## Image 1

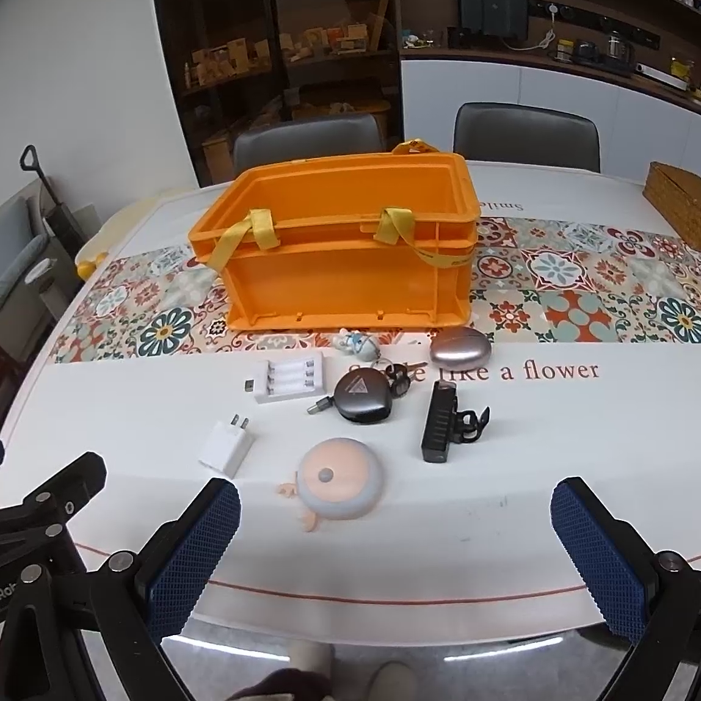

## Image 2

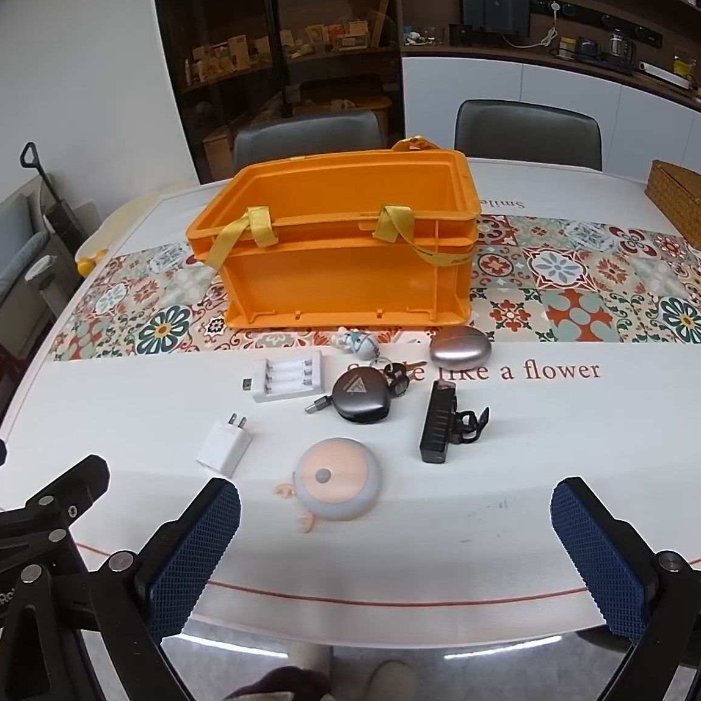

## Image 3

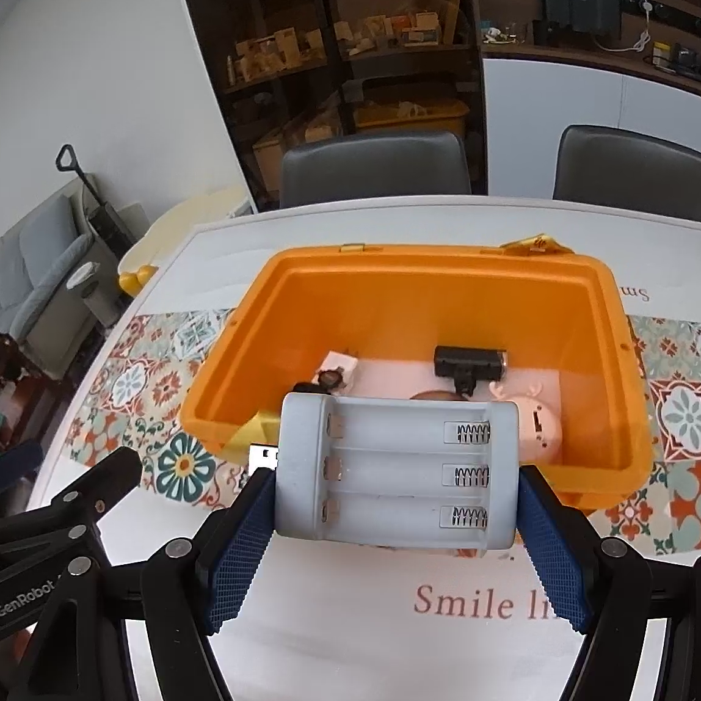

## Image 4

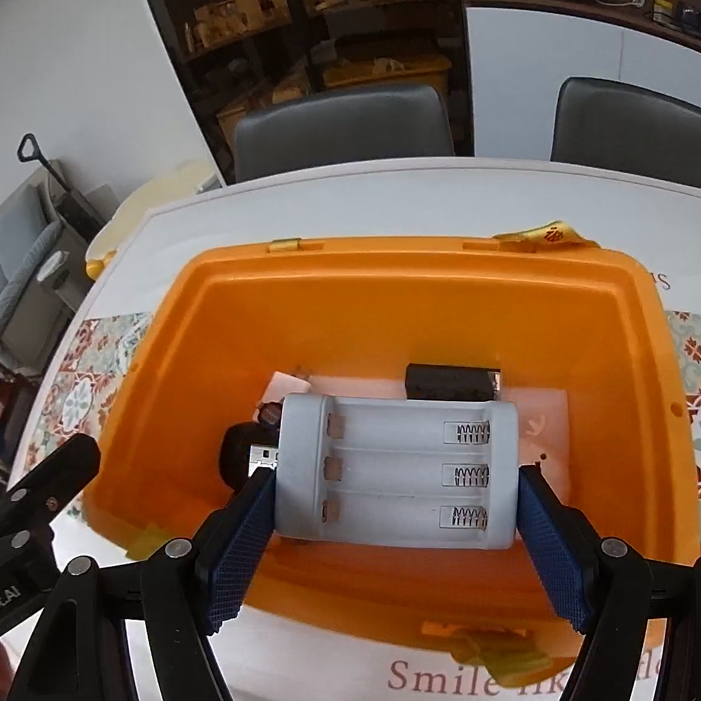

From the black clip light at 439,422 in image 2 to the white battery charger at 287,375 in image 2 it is 6.7 in.
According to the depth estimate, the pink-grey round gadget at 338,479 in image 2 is 11.1 in from the camera.
